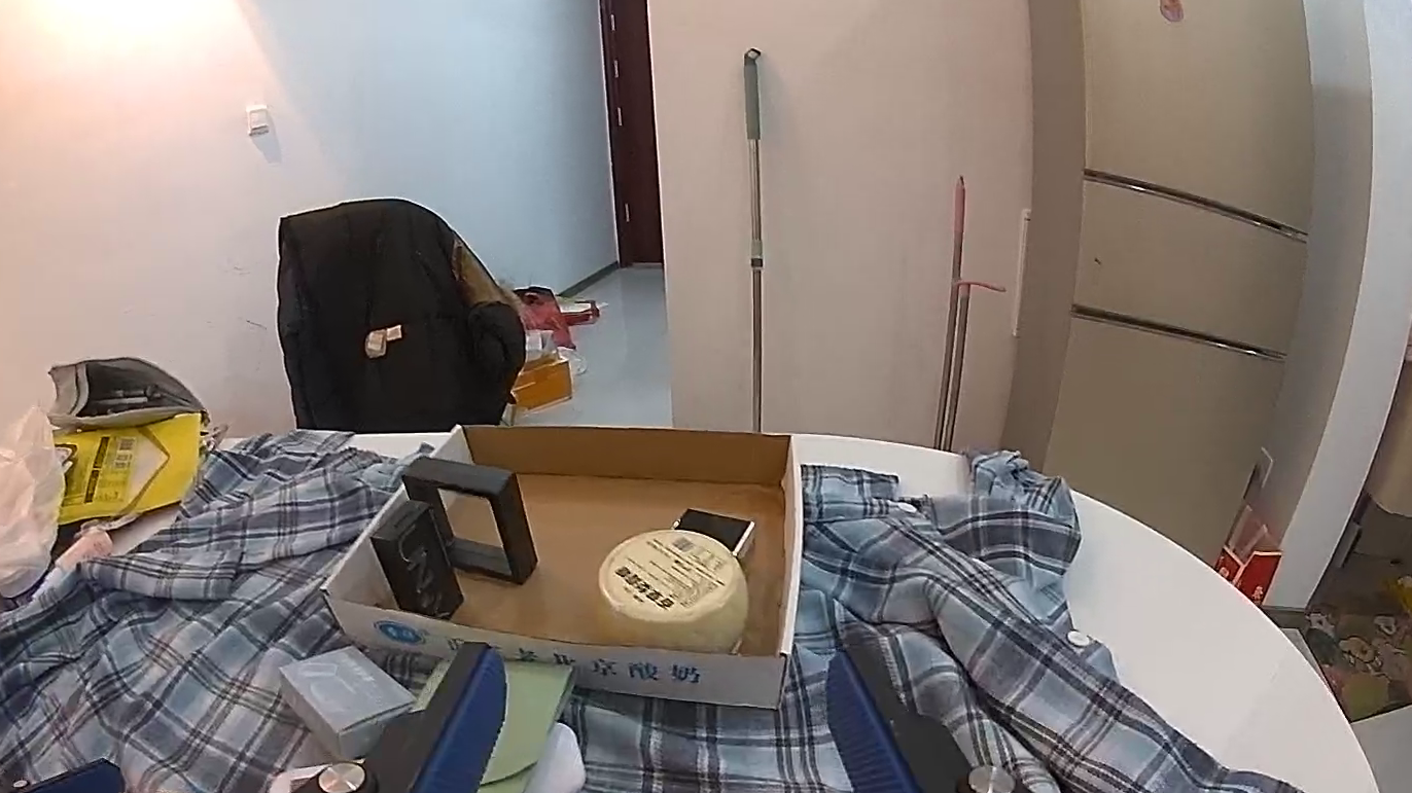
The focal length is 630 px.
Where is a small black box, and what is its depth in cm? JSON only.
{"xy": [421, 572], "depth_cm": 31.1}
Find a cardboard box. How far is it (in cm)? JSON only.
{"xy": [645, 668], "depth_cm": 27.3}
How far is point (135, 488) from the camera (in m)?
0.464
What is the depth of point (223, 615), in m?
0.339
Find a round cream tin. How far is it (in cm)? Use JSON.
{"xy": [675, 592], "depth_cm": 27.9}
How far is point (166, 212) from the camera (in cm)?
127.1
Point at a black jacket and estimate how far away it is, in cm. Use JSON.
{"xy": [385, 320], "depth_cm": 139.0}
